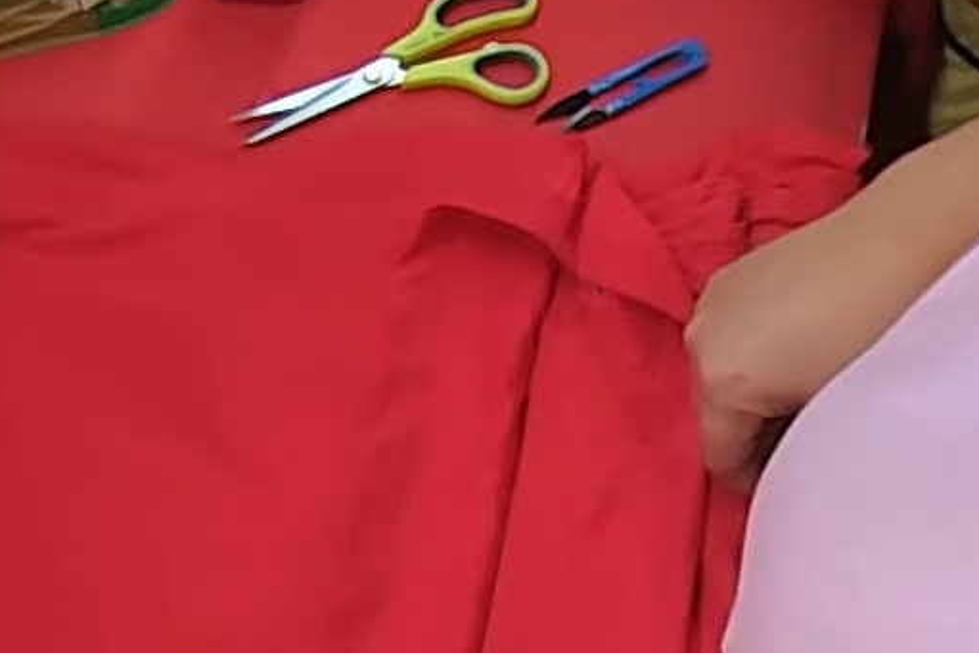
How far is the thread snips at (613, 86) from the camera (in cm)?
63.8
